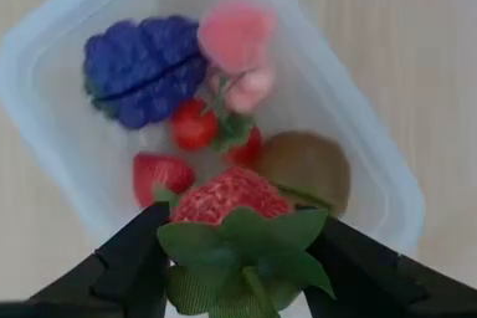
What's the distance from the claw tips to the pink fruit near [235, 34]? 9 centimeters
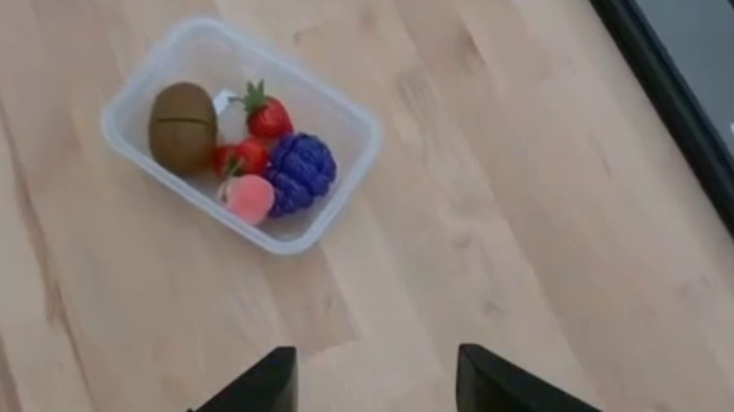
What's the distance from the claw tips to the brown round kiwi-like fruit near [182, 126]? 31 centimeters
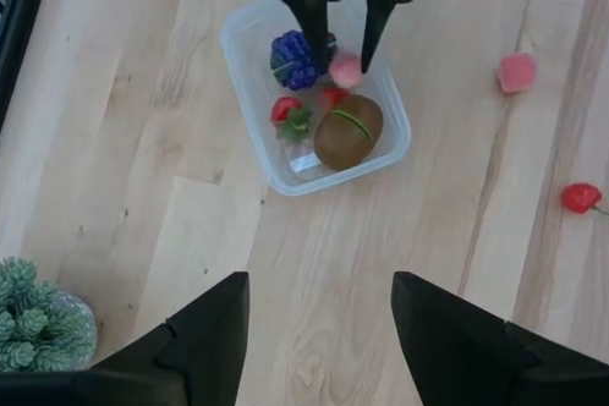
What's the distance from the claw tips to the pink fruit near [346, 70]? 28 centimeters
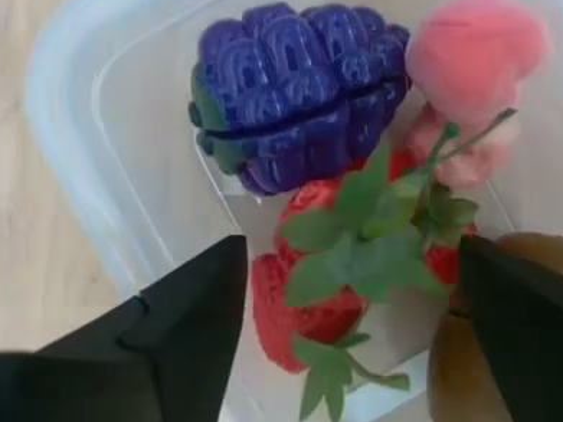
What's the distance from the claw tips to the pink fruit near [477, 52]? 6 centimeters
